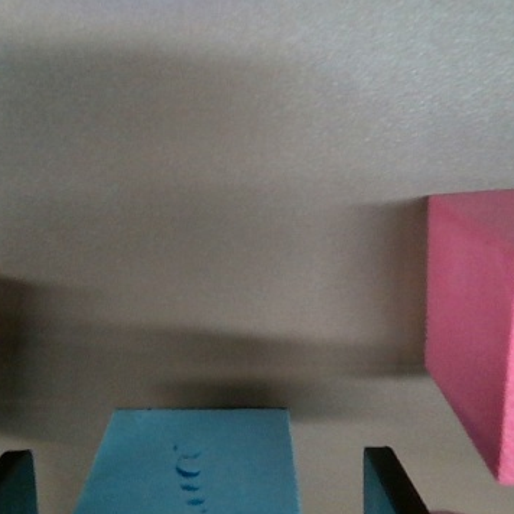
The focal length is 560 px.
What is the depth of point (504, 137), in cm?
16.6
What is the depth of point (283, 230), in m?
0.175
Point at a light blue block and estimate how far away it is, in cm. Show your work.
Pixel: (186, 507)
Edges: (80, 503), (298, 503)
Size in the image = 298 - 80 = 218 px
Real size ≈ 6.0 cm
Depth = focal length * real size / size in the image = 560 * 6.0 / 218 = 15.4 cm
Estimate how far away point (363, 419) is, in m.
0.195
